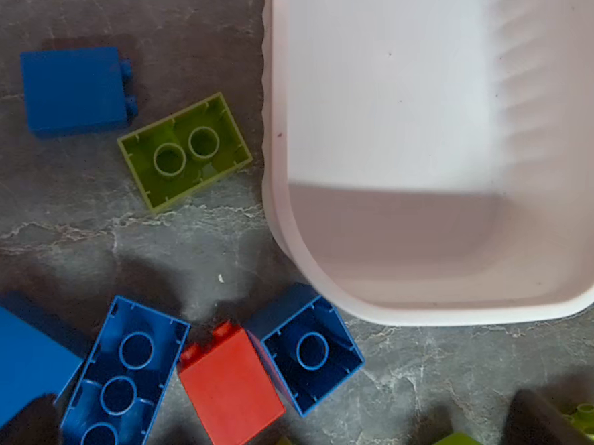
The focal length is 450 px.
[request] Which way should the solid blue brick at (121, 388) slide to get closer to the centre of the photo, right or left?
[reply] right
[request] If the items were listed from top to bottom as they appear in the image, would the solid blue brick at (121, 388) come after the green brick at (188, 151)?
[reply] yes
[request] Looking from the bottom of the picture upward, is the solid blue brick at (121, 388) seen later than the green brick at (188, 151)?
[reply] no
